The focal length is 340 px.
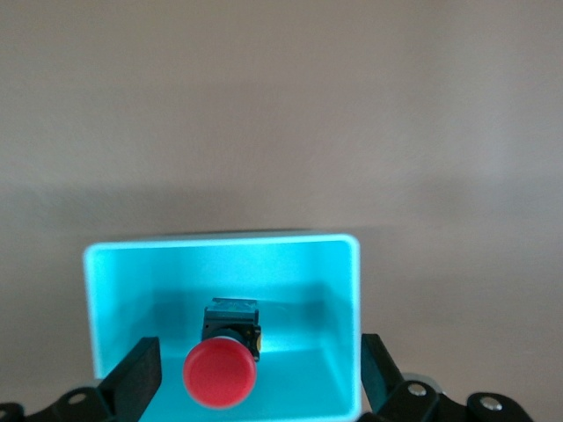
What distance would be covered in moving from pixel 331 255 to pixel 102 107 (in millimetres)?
191

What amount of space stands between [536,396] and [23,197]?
0.42 meters

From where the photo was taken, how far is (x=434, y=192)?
25.7cm

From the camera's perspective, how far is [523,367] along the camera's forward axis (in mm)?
274

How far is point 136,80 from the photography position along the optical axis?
0.782ft

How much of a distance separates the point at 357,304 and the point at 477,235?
13.1cm

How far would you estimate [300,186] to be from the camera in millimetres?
251

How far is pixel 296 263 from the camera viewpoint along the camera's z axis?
0.26m

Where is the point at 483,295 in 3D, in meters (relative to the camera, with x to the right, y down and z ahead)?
(0.157, 0.064, 0.266)

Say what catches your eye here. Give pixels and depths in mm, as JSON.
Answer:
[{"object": "cyan box", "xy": [114, 290], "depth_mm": 200}, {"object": "red button", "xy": [220, 369], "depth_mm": 178}]

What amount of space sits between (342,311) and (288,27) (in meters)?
0.20

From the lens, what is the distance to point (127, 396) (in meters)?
0.12

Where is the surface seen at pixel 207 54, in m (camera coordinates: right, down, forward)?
(-0.054, -0.113, 0.239)

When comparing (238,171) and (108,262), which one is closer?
(108,262)

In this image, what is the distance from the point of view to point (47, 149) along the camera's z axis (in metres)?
0.24

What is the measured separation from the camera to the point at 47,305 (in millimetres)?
249

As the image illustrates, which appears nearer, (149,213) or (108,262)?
(108,262)
